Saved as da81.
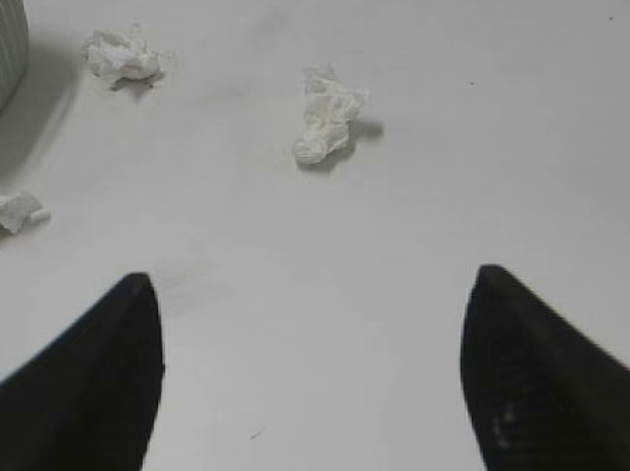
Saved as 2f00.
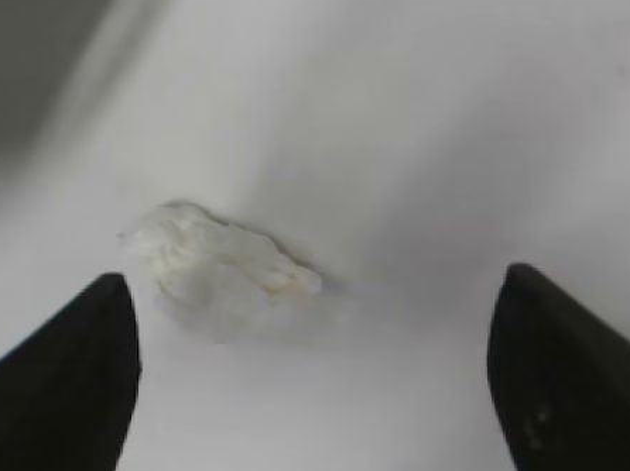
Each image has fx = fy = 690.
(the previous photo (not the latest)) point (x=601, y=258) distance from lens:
35.6 centimeters.
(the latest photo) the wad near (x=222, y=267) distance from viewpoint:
22.0 centimeters.
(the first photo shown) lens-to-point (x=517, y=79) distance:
42.8 centimeters.
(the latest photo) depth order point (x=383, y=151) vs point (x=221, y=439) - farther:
Point (x=221, y=439).
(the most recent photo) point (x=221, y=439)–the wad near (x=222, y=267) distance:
6.5 centimeters.
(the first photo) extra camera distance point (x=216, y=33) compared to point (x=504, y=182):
8.7 centimeters.
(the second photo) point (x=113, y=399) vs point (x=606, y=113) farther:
Point (x=606, y=113).
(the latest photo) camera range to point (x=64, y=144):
21.1 centimeters.
